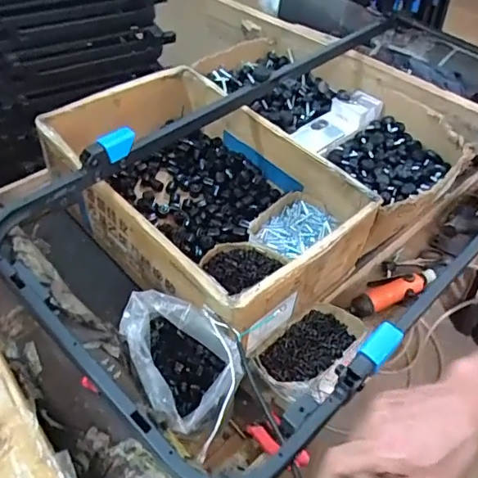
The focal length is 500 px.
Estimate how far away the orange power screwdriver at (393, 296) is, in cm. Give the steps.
Edge pixels: (349, 309), (436, 275)
Actual size across the line of sight ~ 17.3 cm
Size in pixels = sqrt((436 - 349)**2 + (309 - 275)**2) = 93 px
Distance = focal length * actual size / size in pixels = 500 * 17.3 / 93 = 93.0 cm
